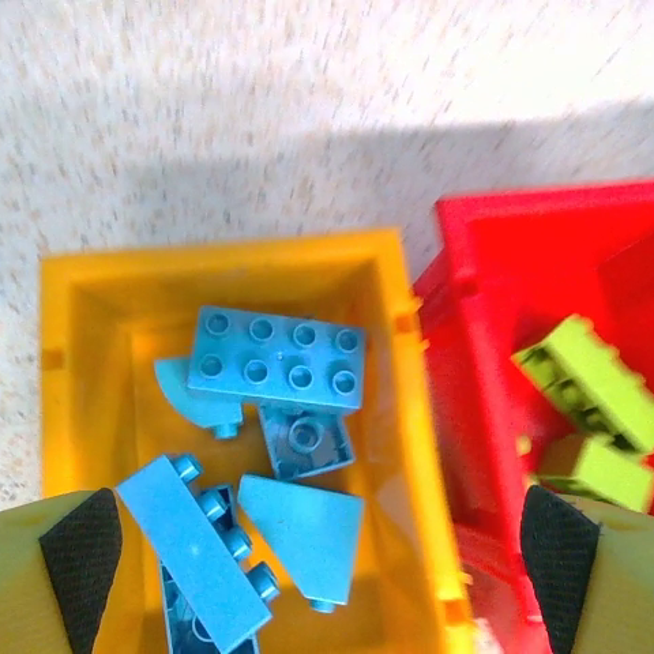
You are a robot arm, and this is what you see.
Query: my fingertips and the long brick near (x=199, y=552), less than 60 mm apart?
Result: nope
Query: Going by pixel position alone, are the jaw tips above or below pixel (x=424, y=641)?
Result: above
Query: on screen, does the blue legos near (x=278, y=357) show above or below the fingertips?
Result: above
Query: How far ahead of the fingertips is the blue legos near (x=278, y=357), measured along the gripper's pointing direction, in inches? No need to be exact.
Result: 4 in
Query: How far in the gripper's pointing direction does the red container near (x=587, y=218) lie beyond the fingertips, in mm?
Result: 136 mm
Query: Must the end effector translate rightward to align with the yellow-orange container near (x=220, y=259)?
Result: nope
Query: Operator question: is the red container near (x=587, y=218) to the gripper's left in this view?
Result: nope
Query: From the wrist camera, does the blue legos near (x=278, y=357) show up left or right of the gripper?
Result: left
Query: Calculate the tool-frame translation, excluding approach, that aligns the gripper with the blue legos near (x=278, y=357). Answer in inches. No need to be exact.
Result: 1 in to the left; 1 in down
